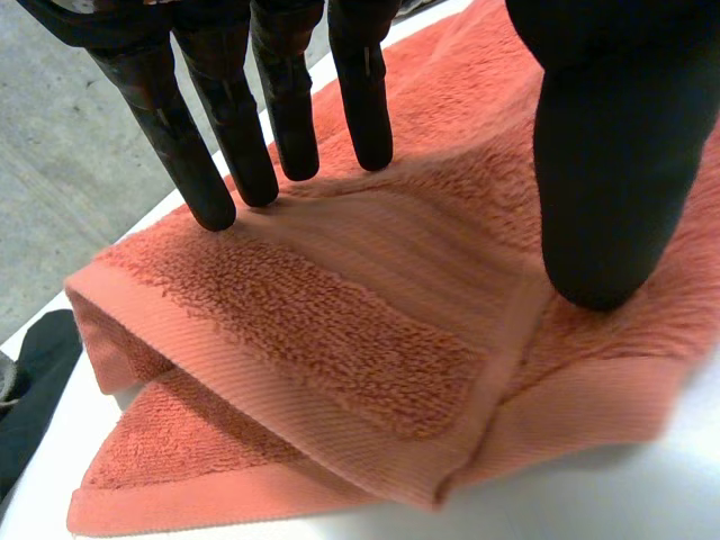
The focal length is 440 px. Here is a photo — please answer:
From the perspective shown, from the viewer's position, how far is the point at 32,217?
53.7 centimetres

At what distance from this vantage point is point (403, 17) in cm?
60.5

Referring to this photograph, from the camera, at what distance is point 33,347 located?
31.5 cm

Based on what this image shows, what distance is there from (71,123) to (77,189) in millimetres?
84

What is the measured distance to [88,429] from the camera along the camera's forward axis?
22.7cm

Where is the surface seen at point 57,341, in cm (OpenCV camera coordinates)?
(-21.9, 4.9, 31.6)

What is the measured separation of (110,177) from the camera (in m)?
0.595

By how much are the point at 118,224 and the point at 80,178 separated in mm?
73

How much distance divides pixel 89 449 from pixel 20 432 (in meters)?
0.069

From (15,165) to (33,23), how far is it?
177mm

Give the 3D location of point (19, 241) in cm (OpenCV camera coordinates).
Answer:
(-41.3, -3.9, 53.0)

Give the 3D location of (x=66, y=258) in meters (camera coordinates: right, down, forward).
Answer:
(-0.379, -0.020, 0.564)

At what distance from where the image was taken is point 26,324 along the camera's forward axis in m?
0.530

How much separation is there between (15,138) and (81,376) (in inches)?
15.96

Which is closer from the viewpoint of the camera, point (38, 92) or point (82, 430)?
point (82, 430)

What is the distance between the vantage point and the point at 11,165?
0.522m

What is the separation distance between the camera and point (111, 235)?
1.968ft

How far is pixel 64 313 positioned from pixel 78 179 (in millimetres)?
313

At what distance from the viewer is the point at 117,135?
0.600 m
